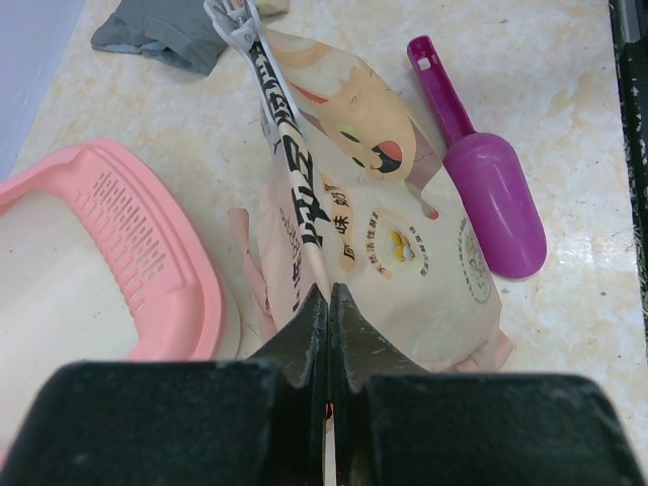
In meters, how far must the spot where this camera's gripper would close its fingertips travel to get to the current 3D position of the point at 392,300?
0.03

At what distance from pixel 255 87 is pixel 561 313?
0.37m

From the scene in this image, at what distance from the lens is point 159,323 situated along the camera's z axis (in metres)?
0.25

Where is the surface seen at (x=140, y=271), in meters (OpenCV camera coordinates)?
(-0.138, 0.020, 0.287)

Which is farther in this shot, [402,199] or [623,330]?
[623,330]

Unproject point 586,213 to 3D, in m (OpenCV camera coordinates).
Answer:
(0.192, -0.023, 0.293)

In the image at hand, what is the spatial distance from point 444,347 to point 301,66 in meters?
0.19

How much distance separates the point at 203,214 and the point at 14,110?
39.2 centimetres

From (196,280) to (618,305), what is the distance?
0.948 ft

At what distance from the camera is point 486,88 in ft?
1.16

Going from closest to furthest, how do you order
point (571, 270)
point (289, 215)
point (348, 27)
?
point (289, 215)
point (571, 270)
point (348, 27)

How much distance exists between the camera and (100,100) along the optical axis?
0.52m

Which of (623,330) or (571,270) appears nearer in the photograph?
(623,330)

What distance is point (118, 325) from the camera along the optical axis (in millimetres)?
383

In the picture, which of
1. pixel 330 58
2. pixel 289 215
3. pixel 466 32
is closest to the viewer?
pixel 289 215

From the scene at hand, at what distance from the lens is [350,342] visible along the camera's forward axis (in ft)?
0.30

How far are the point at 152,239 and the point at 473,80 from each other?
0.31m

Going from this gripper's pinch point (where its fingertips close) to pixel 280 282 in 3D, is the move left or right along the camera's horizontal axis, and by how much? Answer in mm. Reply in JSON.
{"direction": "left", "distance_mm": 24}

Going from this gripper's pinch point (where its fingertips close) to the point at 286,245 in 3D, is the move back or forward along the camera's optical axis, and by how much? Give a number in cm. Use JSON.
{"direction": "forward", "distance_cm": 4.1}

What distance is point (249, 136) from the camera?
0.42 metres

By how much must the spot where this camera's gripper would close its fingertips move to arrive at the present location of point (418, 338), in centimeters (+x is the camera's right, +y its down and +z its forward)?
(4.1, 2.6, 3.7)

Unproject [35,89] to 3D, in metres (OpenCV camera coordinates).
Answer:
(-0.434, -0.228, 0.578)

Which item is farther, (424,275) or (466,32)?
(466,32)

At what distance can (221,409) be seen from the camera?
0.104 ft

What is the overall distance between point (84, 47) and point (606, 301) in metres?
0.72

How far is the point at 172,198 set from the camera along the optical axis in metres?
0.31

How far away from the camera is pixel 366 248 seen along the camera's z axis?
16.7 centimetres
